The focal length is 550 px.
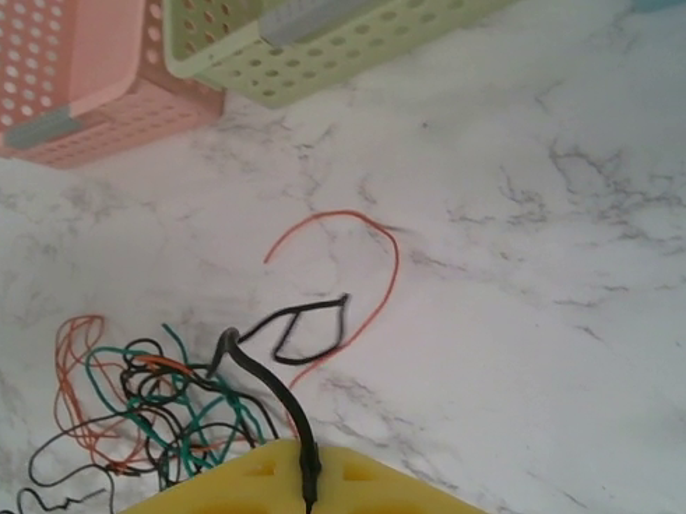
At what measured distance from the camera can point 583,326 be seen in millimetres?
245

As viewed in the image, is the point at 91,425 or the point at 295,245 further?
the point at 91,425

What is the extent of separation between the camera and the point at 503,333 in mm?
261

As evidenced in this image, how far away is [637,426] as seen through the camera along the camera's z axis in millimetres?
228

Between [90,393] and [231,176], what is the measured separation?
0.663 feet

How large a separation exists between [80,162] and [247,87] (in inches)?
8.51

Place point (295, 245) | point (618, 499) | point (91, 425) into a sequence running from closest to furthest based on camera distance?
point (618, 499), point (295, 245), point (91, 425)

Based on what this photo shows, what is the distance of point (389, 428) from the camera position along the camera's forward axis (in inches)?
11.10

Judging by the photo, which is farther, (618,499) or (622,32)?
(622,32)

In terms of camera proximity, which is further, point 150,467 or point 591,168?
point 150,467

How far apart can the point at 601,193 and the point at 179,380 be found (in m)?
0.26

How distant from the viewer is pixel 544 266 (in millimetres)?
257

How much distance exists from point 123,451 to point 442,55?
0.33m

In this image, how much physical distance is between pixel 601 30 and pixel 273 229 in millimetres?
202

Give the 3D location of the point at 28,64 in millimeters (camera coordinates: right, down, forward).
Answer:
(-274, -168, 462)

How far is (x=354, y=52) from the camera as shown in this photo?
0.983 feet

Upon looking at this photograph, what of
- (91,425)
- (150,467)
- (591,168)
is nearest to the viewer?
(591,168)

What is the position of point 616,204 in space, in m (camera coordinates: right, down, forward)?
(0.118, -0.023, 0.246)

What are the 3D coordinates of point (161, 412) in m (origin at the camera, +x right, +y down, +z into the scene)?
(-0.118, 0.101, 0.350)

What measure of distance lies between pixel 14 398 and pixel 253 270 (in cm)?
28.4

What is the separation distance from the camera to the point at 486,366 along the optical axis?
0.26 m

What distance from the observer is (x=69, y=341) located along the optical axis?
0.43 m

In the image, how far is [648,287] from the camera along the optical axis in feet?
0.77
